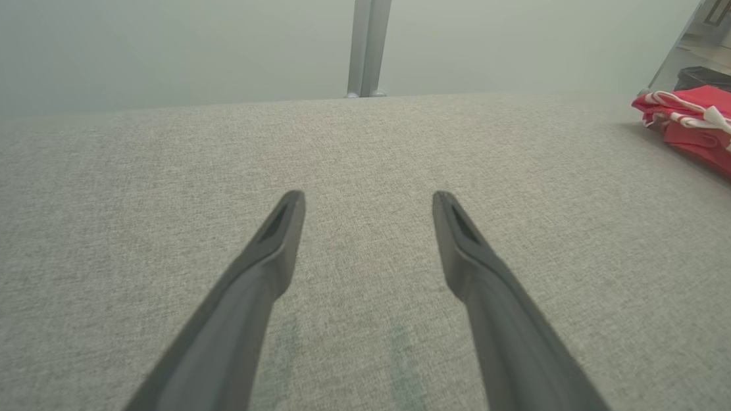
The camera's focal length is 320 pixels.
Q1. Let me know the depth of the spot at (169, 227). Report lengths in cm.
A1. 17.0

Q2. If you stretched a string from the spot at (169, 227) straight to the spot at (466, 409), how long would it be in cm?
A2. 16.4

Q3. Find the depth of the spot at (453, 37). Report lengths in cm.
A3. 66.2

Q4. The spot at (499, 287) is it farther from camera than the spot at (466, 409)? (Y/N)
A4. N

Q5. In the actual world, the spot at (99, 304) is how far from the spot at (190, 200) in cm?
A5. 7.0

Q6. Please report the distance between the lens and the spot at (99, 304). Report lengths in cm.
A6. 13.5

